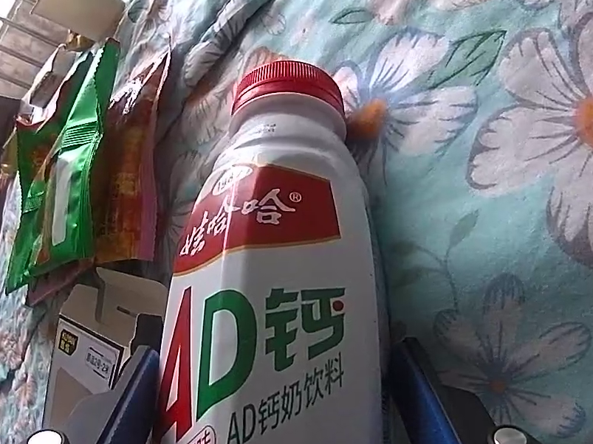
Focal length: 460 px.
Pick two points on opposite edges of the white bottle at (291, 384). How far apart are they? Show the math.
Real span: about 4.9 cm
Edges: (159, 384), (382, 384)
Span in pixels = 382 - 159 = 223 px
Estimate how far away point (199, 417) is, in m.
0.085
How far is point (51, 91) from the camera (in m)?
0.499
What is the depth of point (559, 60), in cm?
10.6
